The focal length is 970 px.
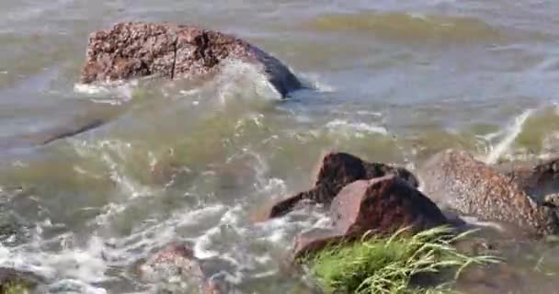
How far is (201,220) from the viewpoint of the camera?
29.1 feet

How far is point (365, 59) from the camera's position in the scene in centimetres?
1437

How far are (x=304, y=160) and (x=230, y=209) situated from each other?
1493 mm

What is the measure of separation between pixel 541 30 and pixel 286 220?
340 inches

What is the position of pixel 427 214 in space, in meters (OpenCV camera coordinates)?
(1.25, 0.57, 8.21)

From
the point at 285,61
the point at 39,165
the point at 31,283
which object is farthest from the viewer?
the point at 285,61

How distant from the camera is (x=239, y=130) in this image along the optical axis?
11.0 meters

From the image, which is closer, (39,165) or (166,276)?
(166,276)

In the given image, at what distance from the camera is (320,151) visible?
34.7 feet

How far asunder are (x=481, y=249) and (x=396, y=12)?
9227mm

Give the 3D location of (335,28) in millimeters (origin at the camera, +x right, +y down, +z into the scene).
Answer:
(925, -1980, 16156)

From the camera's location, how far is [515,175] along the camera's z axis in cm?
903

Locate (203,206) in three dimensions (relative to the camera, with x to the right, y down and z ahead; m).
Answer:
(-0.72, 0.56, 9.16)

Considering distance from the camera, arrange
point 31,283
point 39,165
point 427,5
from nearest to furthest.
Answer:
point 31,283
point 39,165
point 427,5

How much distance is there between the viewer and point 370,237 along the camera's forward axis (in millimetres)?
7871

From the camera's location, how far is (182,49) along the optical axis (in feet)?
39.6

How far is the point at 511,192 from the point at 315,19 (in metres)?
8.47

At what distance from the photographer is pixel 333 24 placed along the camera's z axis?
16.3 m

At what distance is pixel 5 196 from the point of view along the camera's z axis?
367 inches

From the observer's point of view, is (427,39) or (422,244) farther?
(427,39)

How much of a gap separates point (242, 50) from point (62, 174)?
307cm

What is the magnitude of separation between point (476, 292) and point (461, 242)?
2.53 feet

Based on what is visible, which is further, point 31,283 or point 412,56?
point 412,56
